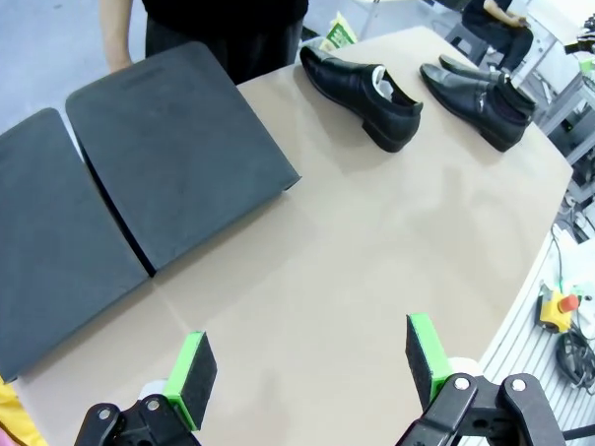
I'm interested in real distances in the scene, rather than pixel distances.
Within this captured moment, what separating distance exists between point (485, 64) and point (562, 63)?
115.2cm

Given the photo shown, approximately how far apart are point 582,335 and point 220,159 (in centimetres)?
92.0

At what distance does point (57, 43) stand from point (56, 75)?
0.366m

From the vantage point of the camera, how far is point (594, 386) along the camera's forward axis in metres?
0.614

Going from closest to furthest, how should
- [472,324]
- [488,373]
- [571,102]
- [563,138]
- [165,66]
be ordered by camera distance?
[165,66], [472,324], [488,373], [571,102], [563,138]

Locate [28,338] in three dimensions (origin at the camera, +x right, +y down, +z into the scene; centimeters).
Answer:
(-27.8, 11.6, 27.9)

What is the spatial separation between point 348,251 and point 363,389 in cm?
18.8

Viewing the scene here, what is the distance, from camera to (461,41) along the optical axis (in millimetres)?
2308

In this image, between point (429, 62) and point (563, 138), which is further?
point (563, 138)

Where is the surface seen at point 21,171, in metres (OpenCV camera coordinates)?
(-0.312, -0.060, 0.314)

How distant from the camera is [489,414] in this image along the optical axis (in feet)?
0.276

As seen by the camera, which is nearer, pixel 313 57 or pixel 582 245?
pixel 313 57

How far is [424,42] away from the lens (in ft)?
2.733

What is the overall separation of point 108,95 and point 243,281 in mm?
288

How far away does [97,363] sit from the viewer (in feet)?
1.139

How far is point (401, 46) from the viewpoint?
788 mm

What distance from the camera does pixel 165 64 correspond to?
0.417m

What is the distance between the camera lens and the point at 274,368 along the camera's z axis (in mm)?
397

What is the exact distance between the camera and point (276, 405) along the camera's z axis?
0.377 m

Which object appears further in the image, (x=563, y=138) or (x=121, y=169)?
(x=563, y=138)

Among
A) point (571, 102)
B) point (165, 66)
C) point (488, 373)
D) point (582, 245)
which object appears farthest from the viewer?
point (571, 102)

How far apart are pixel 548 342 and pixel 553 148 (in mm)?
516

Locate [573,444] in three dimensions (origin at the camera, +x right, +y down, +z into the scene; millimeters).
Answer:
(691, 551, 564)
